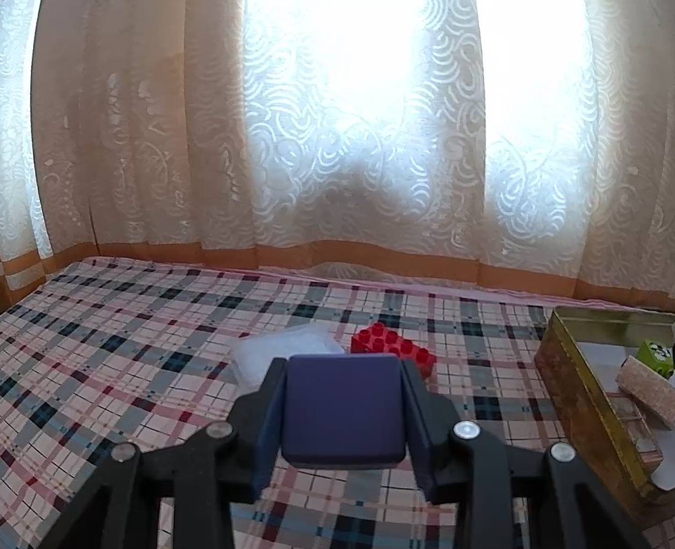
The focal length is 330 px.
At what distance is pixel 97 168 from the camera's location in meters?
0.385

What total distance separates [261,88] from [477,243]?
0.969ft

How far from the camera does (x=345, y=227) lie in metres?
0.408

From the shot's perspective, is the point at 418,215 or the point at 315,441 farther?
the point at 418,215

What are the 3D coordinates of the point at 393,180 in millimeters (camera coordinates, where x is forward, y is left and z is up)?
(355, -62, 105)

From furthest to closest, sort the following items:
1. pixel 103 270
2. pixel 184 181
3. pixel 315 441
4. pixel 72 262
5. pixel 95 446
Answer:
pixel 72 262 > pixel 103 270 > pixel 184 181 > pixel 95 446 > pixel 315 441

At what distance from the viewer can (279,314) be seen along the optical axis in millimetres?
324

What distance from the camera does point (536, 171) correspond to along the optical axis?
11.76 inches

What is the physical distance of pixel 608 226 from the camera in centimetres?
30.8

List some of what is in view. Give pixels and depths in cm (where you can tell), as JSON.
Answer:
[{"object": "plaid bedcover", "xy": [82, 348], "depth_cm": 24.9}, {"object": "clear plastic case", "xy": [288, 348]}, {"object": "tin", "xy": [564, 374], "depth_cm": 19.8}, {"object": "tan speckled block", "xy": [652, 391]}, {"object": "red studded brick", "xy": [396, 345]}, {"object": "flat dark purple block", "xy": [341, 409], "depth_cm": 9.7}]

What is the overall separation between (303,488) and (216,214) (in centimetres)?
33.4

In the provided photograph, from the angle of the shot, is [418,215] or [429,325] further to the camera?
[418,215]

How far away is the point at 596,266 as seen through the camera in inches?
13.16

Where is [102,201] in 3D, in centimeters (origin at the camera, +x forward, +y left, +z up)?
(41.2, 36.7, 11.6)

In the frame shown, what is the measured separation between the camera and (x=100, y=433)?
168 millimetres

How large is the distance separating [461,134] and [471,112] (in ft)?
0.084

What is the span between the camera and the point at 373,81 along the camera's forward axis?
1.053 feet

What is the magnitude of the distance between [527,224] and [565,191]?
6.2 centimetres
